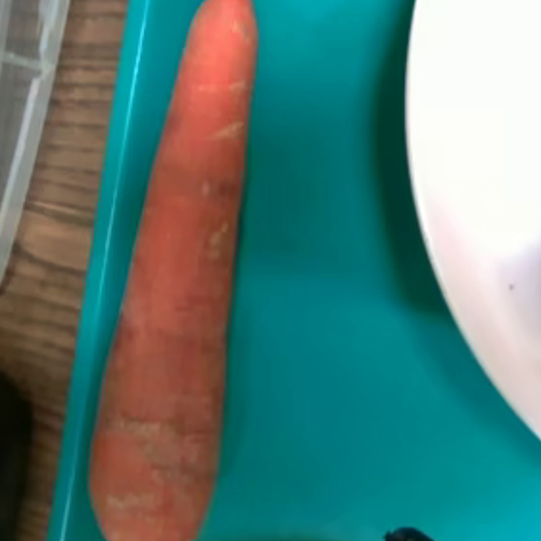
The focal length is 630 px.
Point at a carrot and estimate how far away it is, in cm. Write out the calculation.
Pixel: (162, 399)
Opposite edges: (133, 266), (232, 277)
Apparent size = sqrt((232 - 133)^2 + (277 - 266)^2) = 100 px
True size ≈ 2.1 cm
Depth = focal length * true size / apparent size = 630 * 2.1 / 100 = 13.2 cm
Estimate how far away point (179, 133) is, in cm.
12.9
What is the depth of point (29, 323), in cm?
16.7
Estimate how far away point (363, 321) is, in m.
0.143
